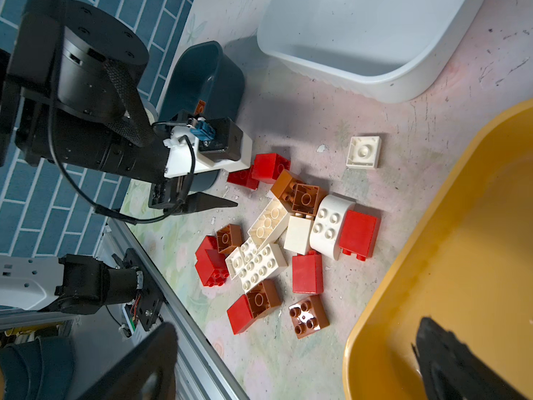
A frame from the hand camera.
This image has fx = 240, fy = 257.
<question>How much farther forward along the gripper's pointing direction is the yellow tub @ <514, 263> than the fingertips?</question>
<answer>approximately 0.078 m</answer>
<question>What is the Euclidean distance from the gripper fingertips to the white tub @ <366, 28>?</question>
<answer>approximately 0.331 m</answer>
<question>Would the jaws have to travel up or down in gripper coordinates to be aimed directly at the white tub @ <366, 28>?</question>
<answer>up</answer>
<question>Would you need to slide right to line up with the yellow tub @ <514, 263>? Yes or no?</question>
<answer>yes</answer>
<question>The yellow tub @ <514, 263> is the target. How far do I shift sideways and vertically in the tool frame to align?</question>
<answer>0.169 m to the right, 0.039 m down</answer>
